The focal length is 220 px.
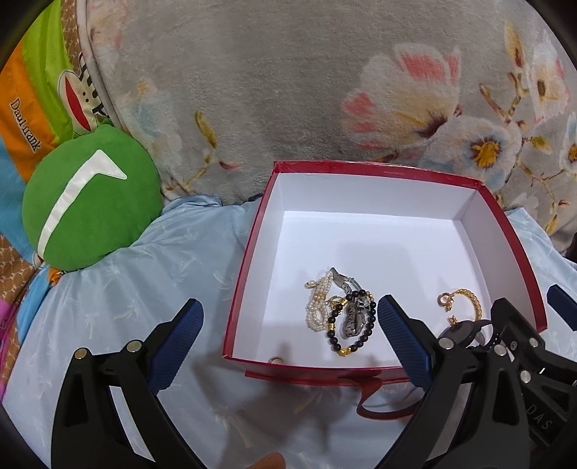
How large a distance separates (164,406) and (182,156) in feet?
1.309

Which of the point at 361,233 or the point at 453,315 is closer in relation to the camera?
the point at 453,315

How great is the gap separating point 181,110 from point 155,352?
0.362 m

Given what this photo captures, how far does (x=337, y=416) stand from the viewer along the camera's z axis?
15.4 centimetres

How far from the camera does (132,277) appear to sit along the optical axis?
0.290m

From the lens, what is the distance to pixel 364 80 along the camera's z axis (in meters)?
0.225

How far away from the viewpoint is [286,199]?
328mm

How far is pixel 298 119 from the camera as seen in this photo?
29.4cm

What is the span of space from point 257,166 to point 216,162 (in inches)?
3.01

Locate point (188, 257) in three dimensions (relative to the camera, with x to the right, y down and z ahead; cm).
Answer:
(-15.3, 3.5, 31.5)

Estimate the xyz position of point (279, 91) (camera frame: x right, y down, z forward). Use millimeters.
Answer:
(-12, -197, 262)

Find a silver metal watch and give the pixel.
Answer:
[352, 316]

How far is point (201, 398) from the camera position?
0.167m

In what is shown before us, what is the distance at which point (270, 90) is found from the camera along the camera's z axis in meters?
0.263

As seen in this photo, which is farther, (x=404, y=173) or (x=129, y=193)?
(x=129, y=193)

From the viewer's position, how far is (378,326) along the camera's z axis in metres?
0.216

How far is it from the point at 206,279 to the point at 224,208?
14.5cm
